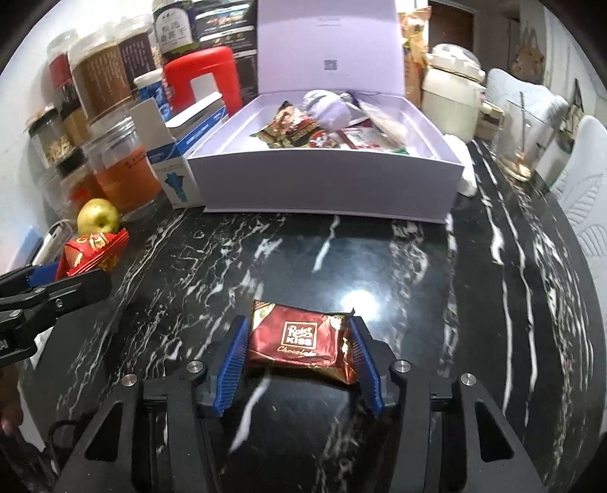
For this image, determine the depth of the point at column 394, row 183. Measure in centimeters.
15.5 centimetres

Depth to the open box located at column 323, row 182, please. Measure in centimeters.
16.6 centimetres

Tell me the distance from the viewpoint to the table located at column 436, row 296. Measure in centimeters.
13.4 centimetres

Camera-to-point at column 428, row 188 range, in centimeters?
15.1 centimetres

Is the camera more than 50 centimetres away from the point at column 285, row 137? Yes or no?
no

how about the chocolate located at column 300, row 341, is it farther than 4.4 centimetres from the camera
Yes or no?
yes

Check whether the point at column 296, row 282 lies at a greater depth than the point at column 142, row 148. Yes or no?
no

